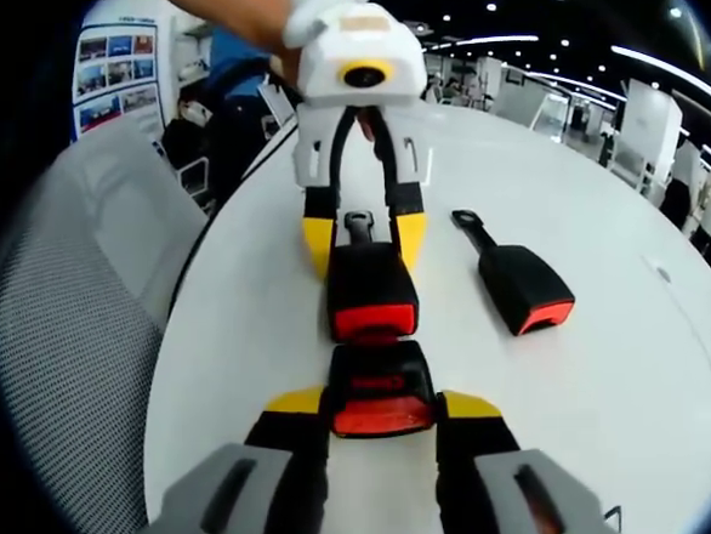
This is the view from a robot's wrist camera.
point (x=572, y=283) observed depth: 17.5 centimetres
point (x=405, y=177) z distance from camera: 16.9 centimetres
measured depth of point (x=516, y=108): 109.5 centimetres
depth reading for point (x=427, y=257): 20.9 centimetres
